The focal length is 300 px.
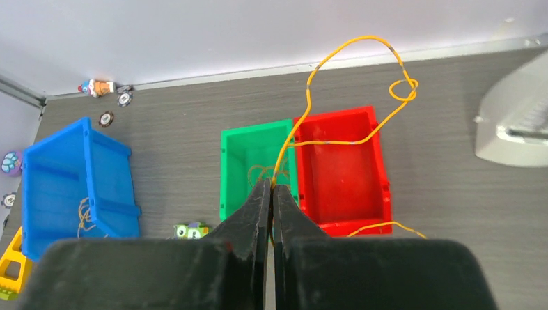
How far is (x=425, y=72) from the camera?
511mm

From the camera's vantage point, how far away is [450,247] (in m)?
0.03

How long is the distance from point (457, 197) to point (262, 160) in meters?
0.31

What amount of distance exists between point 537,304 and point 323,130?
1.173 feet

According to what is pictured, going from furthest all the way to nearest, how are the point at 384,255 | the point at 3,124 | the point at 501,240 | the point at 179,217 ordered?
the point at 3,124
the point at 179,217
the point at 501,240
the point at 384,255

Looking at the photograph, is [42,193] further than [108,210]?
Yes

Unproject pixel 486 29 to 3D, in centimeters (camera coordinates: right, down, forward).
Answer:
(34.1, -20.1, 47.4)

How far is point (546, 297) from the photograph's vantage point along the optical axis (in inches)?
14.65

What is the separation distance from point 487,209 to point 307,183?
25.8 centimetres

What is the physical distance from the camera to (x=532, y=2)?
42.0 centimetres

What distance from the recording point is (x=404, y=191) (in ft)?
1.51

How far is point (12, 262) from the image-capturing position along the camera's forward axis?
0.63 meters

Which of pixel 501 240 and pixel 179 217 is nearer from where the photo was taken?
pixel 501 240

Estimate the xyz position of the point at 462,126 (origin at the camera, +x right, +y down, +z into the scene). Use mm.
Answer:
(295, -45, 465)

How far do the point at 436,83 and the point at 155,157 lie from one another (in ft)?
1.78

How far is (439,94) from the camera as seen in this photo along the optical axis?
491 millimetres

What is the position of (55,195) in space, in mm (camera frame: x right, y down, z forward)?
(-425, 79, 585)

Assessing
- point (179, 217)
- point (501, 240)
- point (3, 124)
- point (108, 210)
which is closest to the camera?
point (501, 240)

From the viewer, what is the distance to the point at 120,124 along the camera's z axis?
0.68m

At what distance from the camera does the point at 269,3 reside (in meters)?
0.46

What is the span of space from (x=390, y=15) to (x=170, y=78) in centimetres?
47.0

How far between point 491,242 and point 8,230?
93.4cm

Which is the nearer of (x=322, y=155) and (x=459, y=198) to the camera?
(x=459, y=198)
